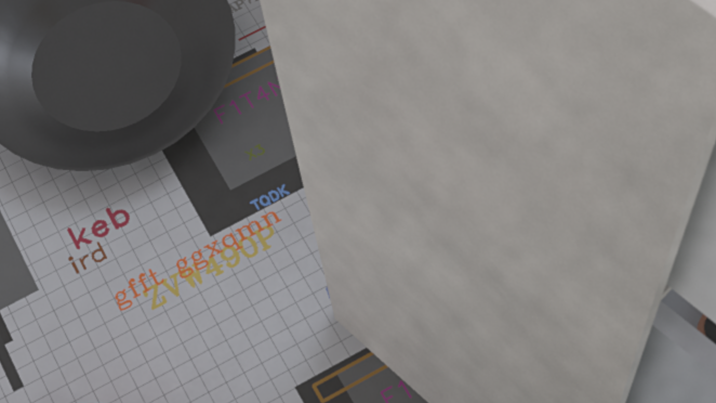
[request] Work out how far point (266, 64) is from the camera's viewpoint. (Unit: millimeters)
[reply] 788
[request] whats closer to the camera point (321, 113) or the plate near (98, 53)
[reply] point (321, 113)
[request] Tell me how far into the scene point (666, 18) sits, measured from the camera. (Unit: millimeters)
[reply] 281
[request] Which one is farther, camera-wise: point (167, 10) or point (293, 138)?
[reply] point (167, 10)
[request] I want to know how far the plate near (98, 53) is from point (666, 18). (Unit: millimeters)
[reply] 557
